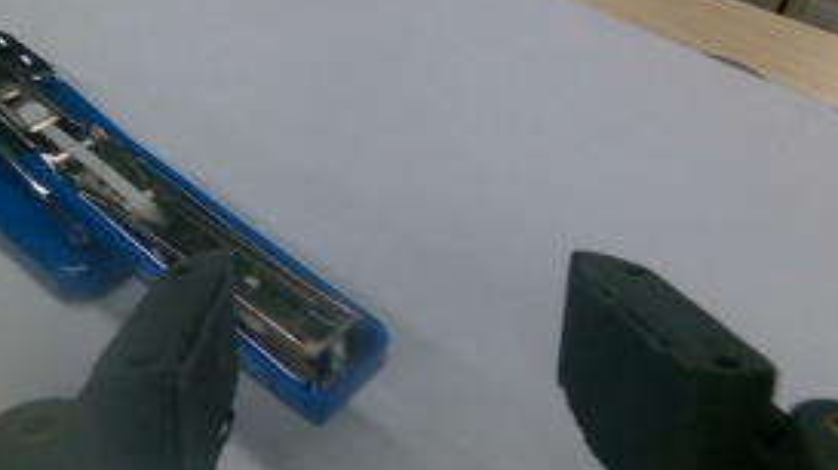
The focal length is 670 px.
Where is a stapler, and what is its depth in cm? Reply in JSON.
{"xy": [121, 213], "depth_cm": 16.9}
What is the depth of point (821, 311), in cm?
19.3
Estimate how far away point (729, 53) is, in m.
0.315
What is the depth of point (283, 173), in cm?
22.7
